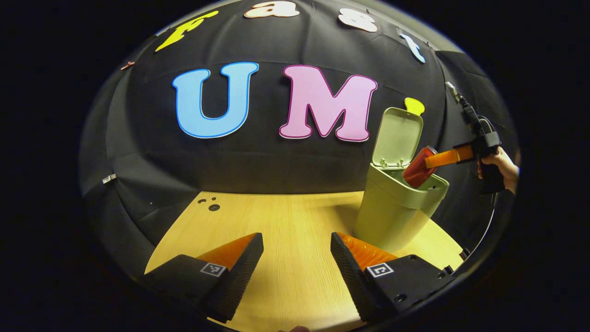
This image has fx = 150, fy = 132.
From where this photo was taken, how far away is pixel (x=408, y=239)? Roughly is fine.
Roughly 0.30 m
Checking: how far is pixel (x=321, y=148) from my camera right now? Roughly is fine.
Roughly 0.54 m
Which one's nearer, pixel (x=211, y=86) or pixel (x=252, y=256)?
Pixel (x=252, y=256)
Which one is farther, camera-wise: pixel (x=236, y=159) or pixel (x=279, y=66)?
Pixel (x=236, y=159)
what is distance of pixel (x=292, y=115) to the camera
Roughly is fine.
Roughly 0.46 m
In the actual world, pixel (x=211, y=86) is how far from pixel (x=252, y=256)? Roughly is fine.
Roughly 0.54 m
